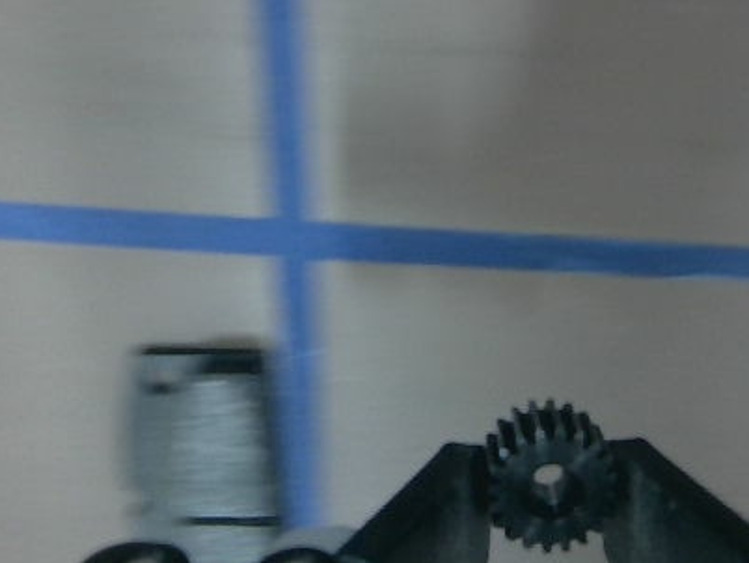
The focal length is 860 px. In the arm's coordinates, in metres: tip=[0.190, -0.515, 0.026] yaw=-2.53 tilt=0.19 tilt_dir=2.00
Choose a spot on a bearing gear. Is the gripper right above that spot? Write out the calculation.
Bearing gear: pixel (554, 474)
Where the gripper would land: (535, 360)
Gap right in the image: about 0.001 m
Gap up in the image: about 0.019 m (measured parallel to the ground, though from here the point appears below the landing spot)
Image right, in the arm's axes = (cos(yaw), sin(yaw)) = (cos(-2.53), sin(-2.53)) = (-0.819, -0.574)
Image up, in the arm's axes = (-sin(yaw), cos(yaw)) = (0.574, -0.819)
Move = gap right * image right + gap up * image up = 0.001 * (-0.819, -0.574) + 0.019 * (0.574, -0.819) = (0.010, -0.016) m
Goal = tip + move = (0.190, -0.515) + (0.010, -0.016) = (0.200, -0.531) m
Distance to move = sqrt(0.010^2 + (-0.016)^2) = 0.019 m
Lined up (within 0.02 m)? 0.019 < 0.02, so yes
